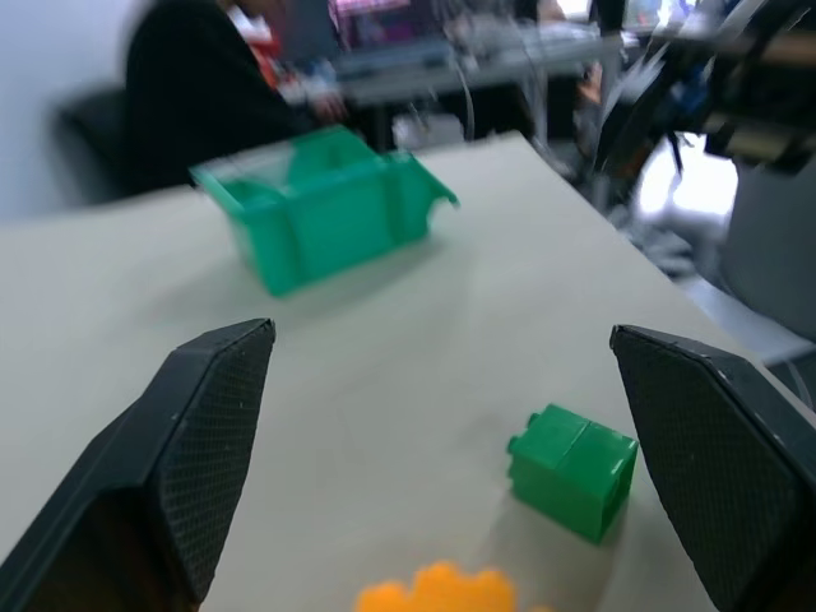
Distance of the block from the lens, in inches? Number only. 7.4
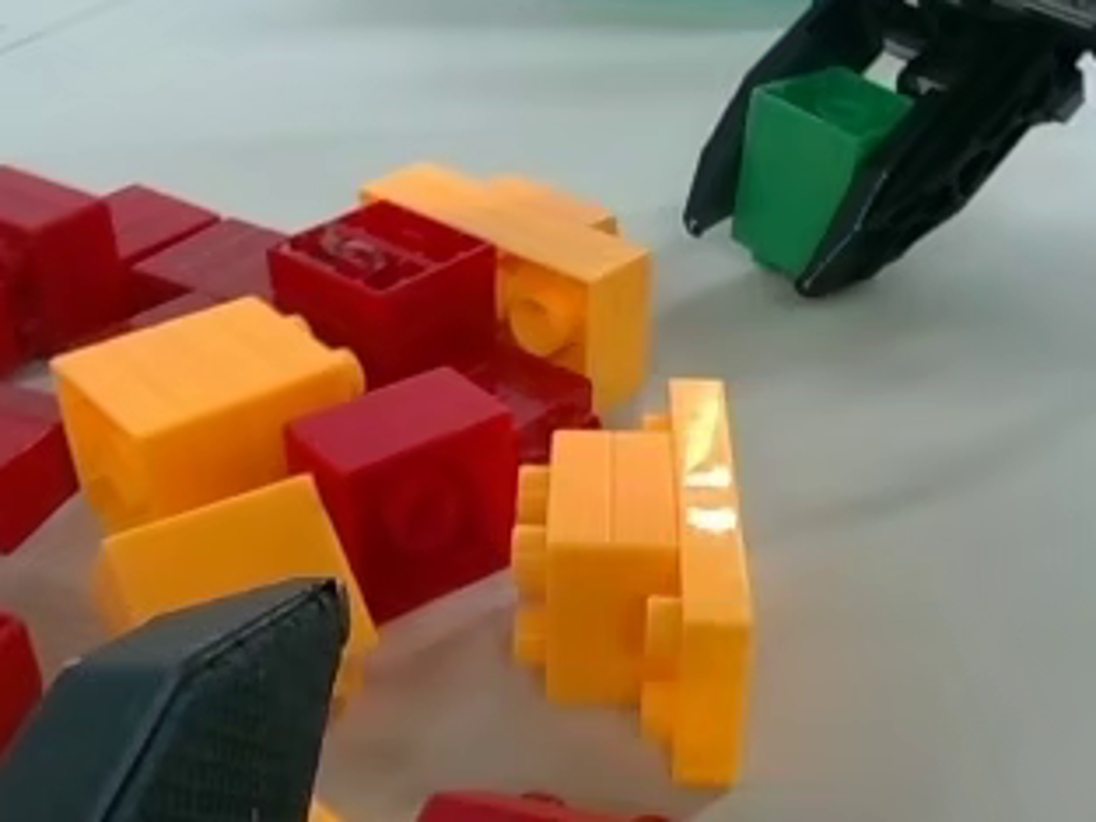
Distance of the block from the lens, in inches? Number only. 12.4
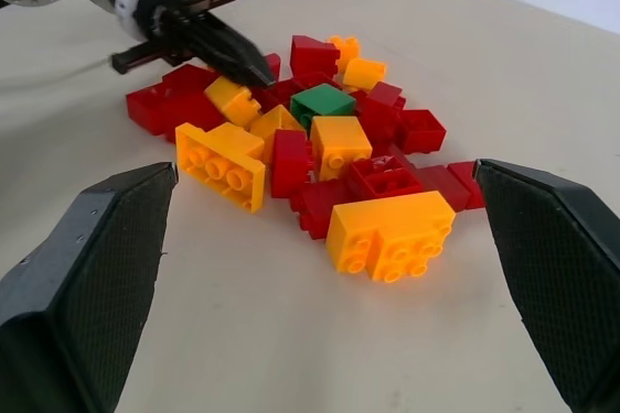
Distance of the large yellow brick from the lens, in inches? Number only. 8.1
